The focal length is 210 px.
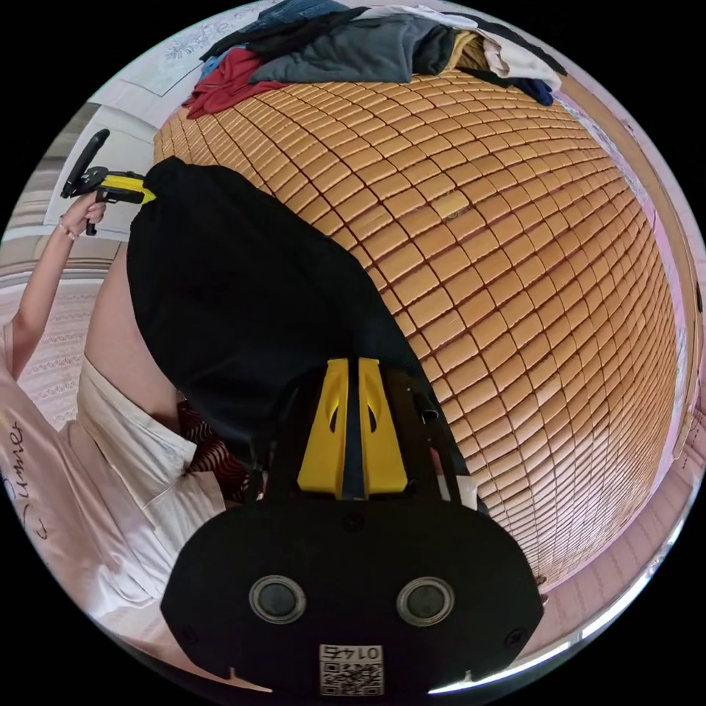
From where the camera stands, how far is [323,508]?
0.047 m

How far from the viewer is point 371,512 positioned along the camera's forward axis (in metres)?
0.046

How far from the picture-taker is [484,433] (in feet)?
0.737

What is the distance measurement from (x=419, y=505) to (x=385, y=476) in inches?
0.62

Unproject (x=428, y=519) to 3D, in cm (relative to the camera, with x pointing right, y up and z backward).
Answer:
(2.0, -4.3, -4.3)

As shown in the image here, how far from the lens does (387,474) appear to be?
61 millimetres

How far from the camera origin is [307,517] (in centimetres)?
4.4

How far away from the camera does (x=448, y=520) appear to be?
0.140 ft

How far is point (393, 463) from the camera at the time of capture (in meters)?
0.064

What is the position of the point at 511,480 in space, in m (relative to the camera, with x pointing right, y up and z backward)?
(0.245, -0.188, -0.233)

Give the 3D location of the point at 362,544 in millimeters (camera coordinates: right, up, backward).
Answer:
(2, -45, -39)

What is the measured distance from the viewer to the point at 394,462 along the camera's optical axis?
6.4cm

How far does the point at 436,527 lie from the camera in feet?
0.135
